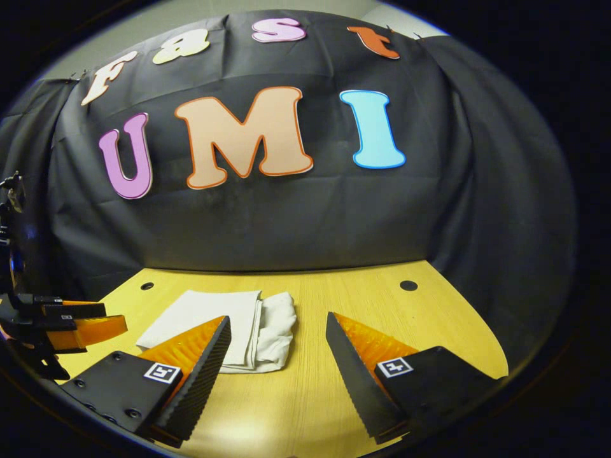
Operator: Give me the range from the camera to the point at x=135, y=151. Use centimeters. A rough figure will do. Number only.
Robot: 42
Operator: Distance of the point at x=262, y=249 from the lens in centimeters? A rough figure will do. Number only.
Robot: 61
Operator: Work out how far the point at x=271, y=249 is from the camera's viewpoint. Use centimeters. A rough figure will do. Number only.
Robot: 61
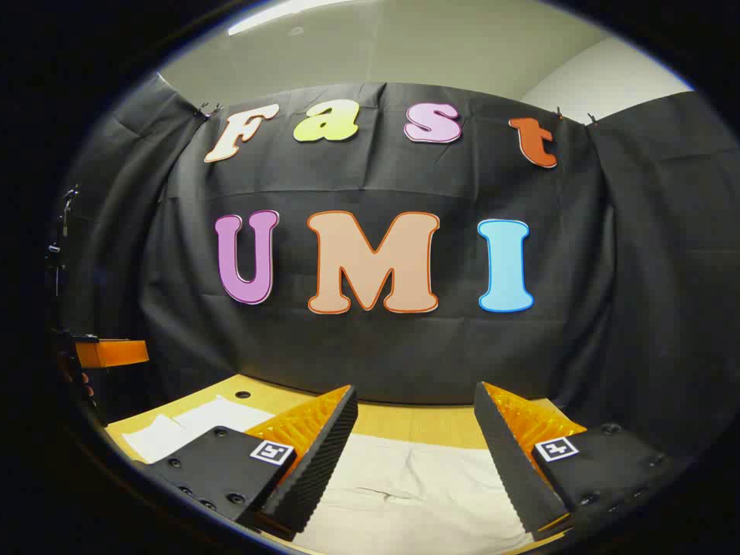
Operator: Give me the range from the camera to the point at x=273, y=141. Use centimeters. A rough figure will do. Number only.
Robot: 74
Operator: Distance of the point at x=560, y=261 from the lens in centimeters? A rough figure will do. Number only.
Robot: 59
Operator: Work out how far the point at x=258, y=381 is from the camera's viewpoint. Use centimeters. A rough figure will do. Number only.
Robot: 79
